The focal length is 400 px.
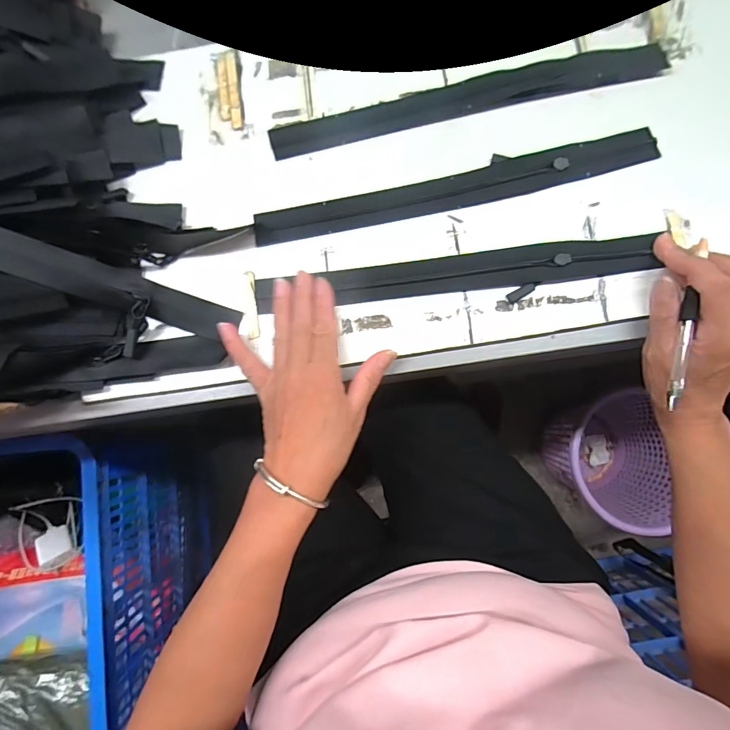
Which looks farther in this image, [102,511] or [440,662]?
[102,511]

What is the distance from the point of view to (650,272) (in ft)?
1.138

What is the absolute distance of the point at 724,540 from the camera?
12.47 inches

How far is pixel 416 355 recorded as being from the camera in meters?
0.343

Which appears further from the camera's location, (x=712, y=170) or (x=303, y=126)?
(x=712, y=170)

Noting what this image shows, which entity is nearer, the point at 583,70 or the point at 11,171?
the point at 11,171

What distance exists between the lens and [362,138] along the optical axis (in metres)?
0.362

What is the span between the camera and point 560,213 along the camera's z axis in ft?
1.145

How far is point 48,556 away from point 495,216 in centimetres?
80.6

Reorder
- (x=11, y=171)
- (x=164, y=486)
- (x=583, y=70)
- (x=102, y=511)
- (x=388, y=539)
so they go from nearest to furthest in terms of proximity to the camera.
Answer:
(x=11, y=171) → (x=583, y=70) → (x=388, y=539) → (x=102, y=511) → (x=164, y=486)

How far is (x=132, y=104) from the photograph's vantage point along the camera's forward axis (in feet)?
1.201

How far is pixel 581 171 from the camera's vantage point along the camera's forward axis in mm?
344

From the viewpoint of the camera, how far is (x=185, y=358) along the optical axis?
1.127ft

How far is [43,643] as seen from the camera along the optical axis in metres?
0.610

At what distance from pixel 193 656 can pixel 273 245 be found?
324 millimetres

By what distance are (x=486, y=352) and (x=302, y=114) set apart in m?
0.271

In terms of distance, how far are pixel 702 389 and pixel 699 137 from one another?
32.4cm

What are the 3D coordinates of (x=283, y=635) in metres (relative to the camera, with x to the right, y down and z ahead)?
(-0.071, 0.236, 0.353)

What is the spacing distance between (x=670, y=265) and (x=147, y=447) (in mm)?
671

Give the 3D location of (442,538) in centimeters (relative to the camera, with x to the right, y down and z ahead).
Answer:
(8.1, 18.0, 41.7)

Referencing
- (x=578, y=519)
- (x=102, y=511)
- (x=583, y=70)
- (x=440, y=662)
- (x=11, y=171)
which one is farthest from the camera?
(x=578, y=519)

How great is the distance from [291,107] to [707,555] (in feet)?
1.697

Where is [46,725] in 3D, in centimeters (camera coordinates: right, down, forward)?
(-43.4, 49.2, 55.1)
